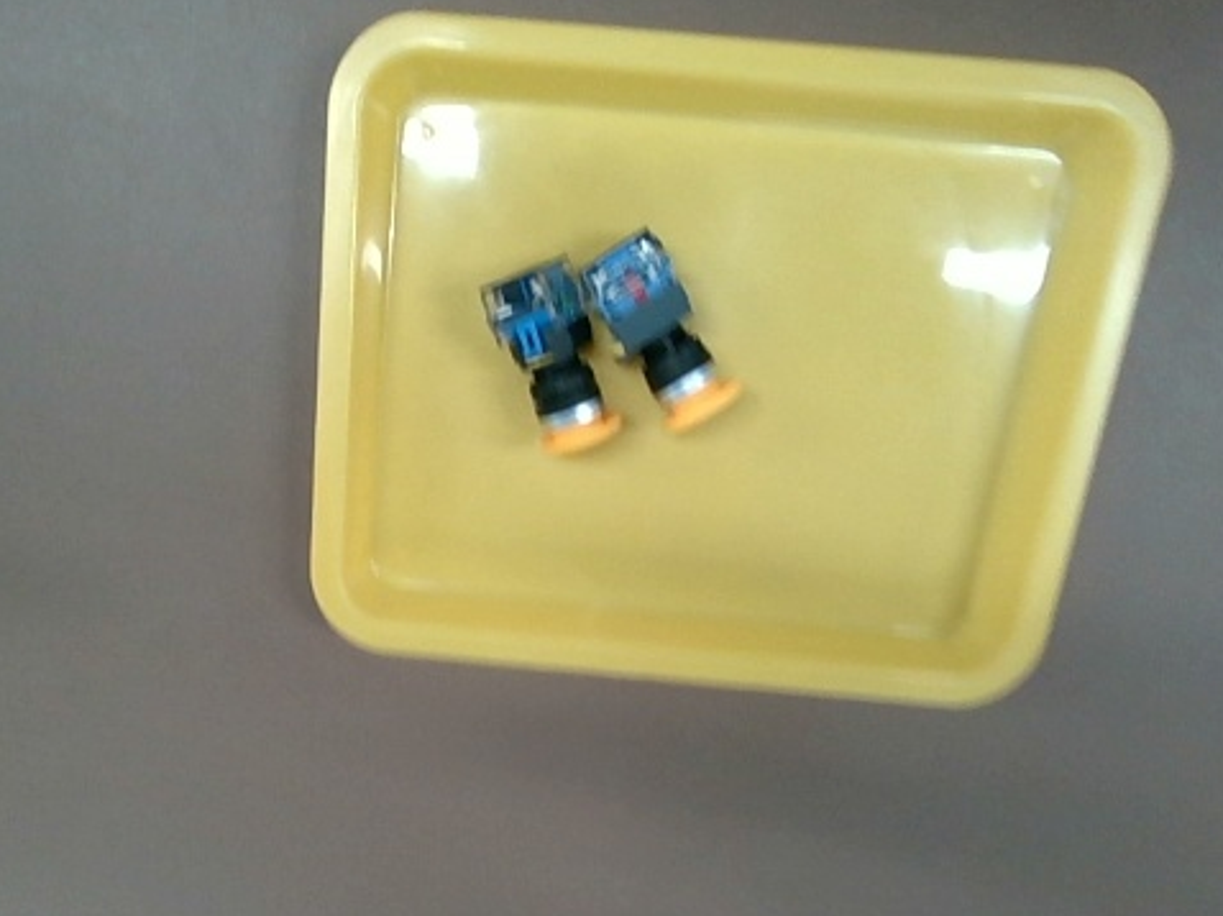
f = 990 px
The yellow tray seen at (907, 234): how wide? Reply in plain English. From the image, the width of the yellow tray seen at (907, 234) is estimated at 334 mm.
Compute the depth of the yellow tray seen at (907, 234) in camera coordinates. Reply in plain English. The camera depth at the yellow tray seen at (907, 234) is 424 mm.
